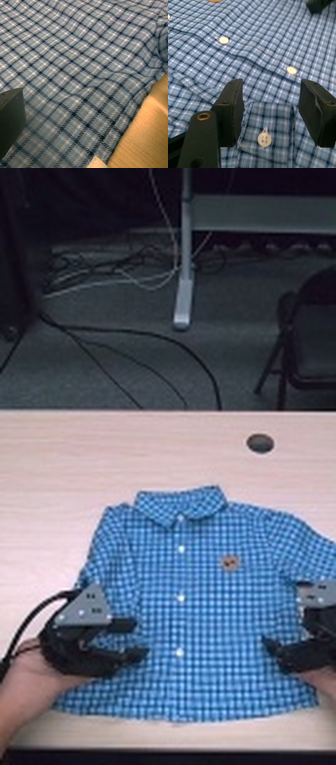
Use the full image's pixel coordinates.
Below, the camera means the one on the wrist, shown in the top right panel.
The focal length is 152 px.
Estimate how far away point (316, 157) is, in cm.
11.0
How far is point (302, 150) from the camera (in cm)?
11.3
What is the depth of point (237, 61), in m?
0.156
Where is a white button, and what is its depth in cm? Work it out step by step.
Location: (263, 138)
Opposite edges: (264, 127), (264, 147)
Size in the image = 147 − 127 = 20 px
Actual size ≈ 1.5 cm
Distance = focal length × actual size / size in the image = 152 × 1.5 / 20 = 11.4 cm
